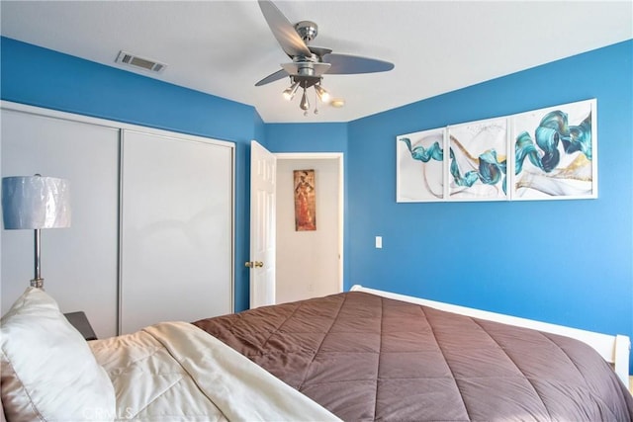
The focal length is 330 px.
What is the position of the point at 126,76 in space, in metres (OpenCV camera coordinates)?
(-1.37, -0.97, 2.34)

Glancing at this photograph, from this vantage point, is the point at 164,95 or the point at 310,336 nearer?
the point at 310,336

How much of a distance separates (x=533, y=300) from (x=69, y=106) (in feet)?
11.0

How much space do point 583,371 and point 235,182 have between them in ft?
8.63

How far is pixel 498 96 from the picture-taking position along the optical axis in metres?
2.45

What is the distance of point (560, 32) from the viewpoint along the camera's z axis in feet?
5.99

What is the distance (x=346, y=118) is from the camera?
3412mm

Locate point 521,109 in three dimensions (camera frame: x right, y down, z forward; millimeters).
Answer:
(1467, -728, 2326)

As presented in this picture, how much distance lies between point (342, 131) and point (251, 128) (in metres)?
1.01

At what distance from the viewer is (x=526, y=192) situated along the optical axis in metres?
2.28

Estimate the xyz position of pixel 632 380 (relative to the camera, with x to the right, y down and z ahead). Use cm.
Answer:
(179, 96, 184)

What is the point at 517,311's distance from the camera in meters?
2.33

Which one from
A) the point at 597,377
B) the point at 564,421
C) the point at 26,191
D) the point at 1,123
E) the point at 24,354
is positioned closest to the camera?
the point at 24,354

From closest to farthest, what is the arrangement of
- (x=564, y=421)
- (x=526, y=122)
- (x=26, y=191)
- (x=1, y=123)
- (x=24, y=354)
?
1. (x=24, y=354)
2. (x=564, y=421)
3. (x=26, y=191)
4. (x=1, y=123)
5. (x=526, y=122)

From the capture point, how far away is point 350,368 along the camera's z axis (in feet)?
3.72

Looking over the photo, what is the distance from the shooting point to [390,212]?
10.4ft

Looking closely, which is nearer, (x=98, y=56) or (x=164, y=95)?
(x=98, y=56)

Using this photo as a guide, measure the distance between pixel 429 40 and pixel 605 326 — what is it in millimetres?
2014

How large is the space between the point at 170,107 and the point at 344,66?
1.54 m

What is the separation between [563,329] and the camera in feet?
6.84

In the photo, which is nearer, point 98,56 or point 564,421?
point 564,421

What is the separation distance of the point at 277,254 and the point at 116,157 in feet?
8.60

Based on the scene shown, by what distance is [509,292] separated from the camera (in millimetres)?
2369
